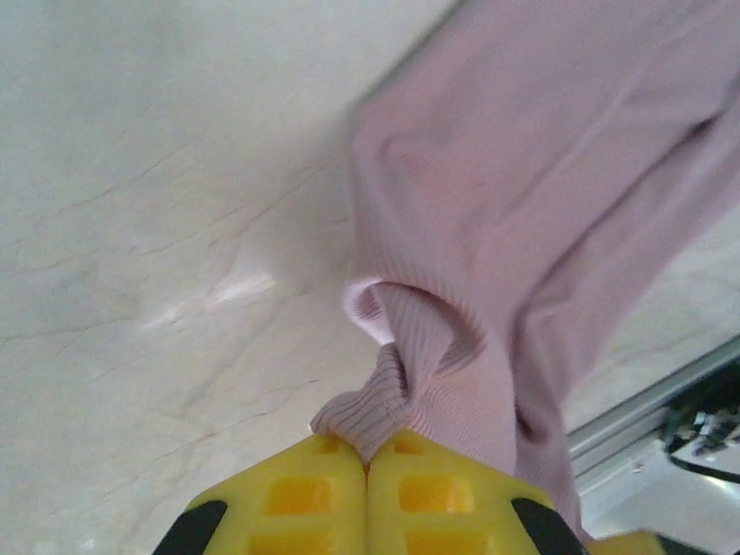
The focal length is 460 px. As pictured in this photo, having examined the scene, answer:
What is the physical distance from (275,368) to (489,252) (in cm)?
11.1

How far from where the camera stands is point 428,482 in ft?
0.23

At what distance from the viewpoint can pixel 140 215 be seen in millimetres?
144

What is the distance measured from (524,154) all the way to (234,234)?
5.02 inches

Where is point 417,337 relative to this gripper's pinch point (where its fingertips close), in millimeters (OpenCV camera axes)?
(14, -19, 34)

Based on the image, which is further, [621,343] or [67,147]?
[621,343]

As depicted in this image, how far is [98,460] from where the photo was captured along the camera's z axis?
178mm

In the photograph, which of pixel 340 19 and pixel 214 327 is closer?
pixel 340 19

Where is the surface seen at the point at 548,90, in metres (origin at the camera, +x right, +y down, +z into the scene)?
(0.077, -0.078, 0.187)

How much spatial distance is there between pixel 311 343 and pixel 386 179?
0.08 metres

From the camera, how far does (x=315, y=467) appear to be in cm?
7.2

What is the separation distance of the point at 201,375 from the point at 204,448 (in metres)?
0.04

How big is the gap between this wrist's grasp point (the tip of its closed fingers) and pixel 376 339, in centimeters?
11.3

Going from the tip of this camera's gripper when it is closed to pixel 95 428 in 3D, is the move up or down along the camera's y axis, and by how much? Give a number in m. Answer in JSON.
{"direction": "down", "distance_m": 0.022}

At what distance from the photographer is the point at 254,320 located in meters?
0.18

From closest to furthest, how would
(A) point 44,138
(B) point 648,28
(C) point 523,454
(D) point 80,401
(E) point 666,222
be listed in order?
(A) point 44,138
(D) point 80,401
(B) point 648,28
(E) point 666,222
(C) point 523,454

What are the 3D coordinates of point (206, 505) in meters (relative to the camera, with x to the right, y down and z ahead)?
(-0.021, 0.031, 0.062)

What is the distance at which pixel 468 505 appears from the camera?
0.212ft

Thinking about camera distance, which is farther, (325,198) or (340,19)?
(325,198)

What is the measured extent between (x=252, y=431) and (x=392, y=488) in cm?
15.3

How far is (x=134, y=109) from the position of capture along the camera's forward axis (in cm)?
13.0

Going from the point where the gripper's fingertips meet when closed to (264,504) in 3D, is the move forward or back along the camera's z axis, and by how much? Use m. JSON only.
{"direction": "back", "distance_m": 0.029}

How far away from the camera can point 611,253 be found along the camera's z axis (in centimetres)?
24.5

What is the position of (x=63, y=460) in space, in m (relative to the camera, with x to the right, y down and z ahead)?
(-0.115, 0.069, 0.172)

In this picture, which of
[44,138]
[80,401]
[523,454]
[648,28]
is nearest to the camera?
[44,138]

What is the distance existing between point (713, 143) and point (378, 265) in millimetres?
211

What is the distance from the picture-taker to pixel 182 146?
140 millimetres
